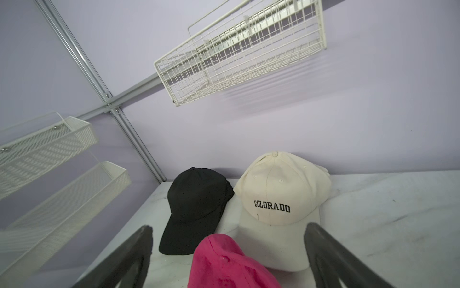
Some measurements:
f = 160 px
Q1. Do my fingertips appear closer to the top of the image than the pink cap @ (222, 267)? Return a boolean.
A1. True.

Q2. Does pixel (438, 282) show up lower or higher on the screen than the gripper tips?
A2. Pixel (438, 282) is lower in the frame.

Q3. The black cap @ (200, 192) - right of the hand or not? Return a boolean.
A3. False

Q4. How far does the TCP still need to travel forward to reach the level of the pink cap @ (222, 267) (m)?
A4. 0.089 m more.

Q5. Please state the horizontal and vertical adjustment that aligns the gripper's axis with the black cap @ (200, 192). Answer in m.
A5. It's 0.075 m to the left and 0.222 m down in the gripper's frame.

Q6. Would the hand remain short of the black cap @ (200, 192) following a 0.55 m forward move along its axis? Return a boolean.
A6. False

